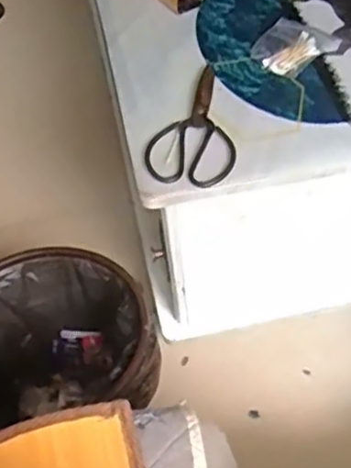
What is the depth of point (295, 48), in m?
0.849
